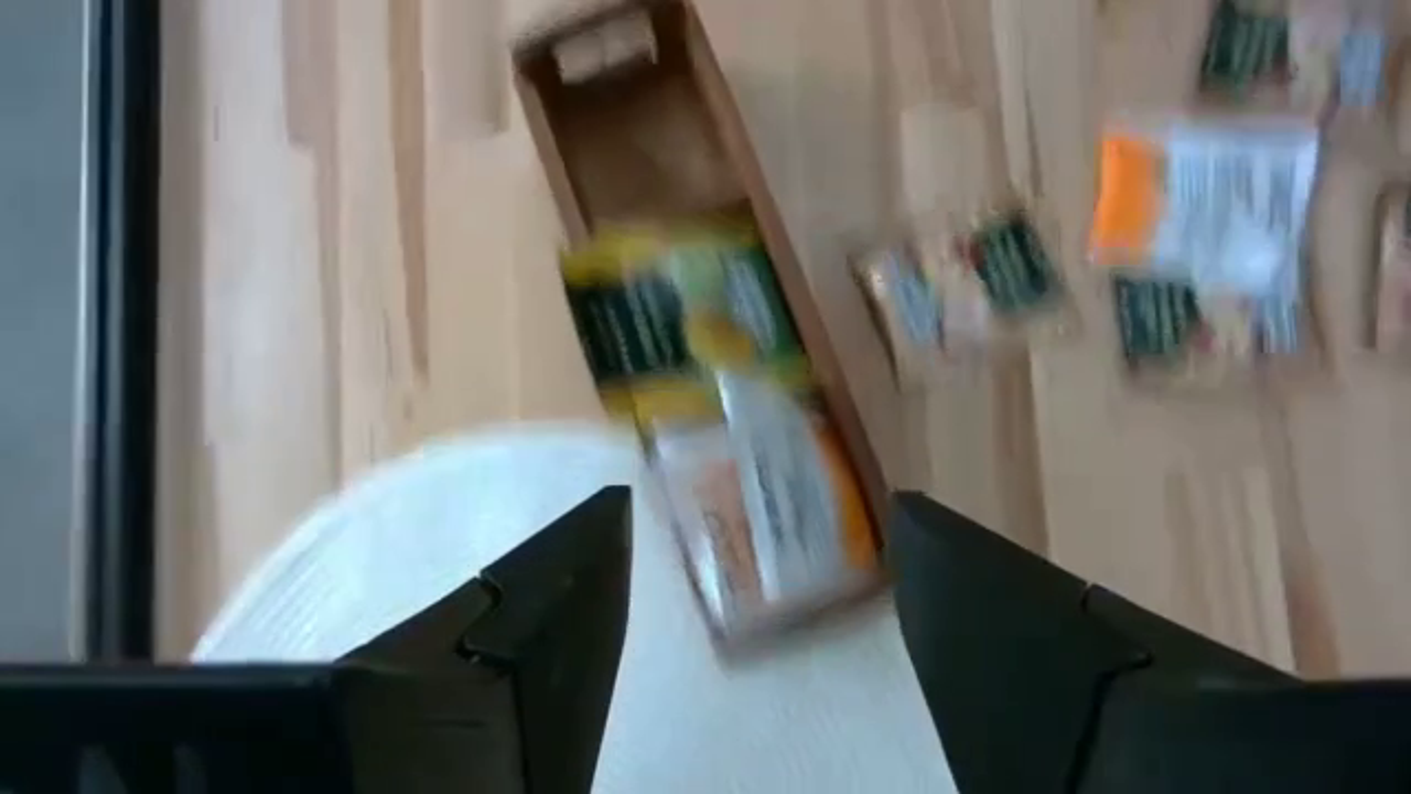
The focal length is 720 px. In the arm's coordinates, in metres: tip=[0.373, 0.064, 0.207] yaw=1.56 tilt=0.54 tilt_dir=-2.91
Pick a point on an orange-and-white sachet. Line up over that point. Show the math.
Orange-and-white sachet: pixel (759, 497)
Going straight down, the gripper lands at: (800, 530)
Offset right in the image ≈ -0.013 m
Offset up in the image ≈ 0.011 m
Image right, in the arm's axes = (cos(yaw), sin(yaw)) = (cos(1.56), sin(1.56)) = (0.011, 1.000)
Image up, in the arm's axes = (-sin(yaw), cos(yaw)) = (-1.000, 0.011)
Move = offset right × image right + offset up × image up = -0.013 × (0.011, 1.000) + 0.011 × (-1.000, 0.011) = (-0.011, -0.013) m
New position = tip + move = (0.373, 0.064) + (-0.011, -0.013) = (0.362, 0.051) m
Distance to move = √((-0.011)² + (-0.013)²) = 0.017 m
Lined up to begin with (within 0.02 m)? 0.017 < 0.02, so yes
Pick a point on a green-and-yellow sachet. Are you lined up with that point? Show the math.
Green-and-yellow sachet: pixel (660, 309)
Going straight down, the gripper lands at: (800, 530)
Offset right in the image ≈ -0.048 m
Offset up in the image ≈ 0.077 m
Image right, in the arm's axes = (cos(yaw), sin(yaw)) = (cos(1.56), sin(1.56)) = (0.011, 1.000)
Image up, in the arm's axes = (-sin(yaw), cos(yaw)) = (-1.000, 0.011)
Move = offset right × image right + offset up × image up = -0.048 × (0.011, 1.000) + 0.077 × (-1.000, 0.011) = (-0.078, -0.047) m
New position = tip + move = (0.373, 0.064) + (-0.078, -0.047) = (0.295, 0.017) m
Distance to move = √((-0.078)² + (-0.047)²) = 0.091 m
Lined up (within 0.02 m)? 0.091 ≥ 0.02, so no
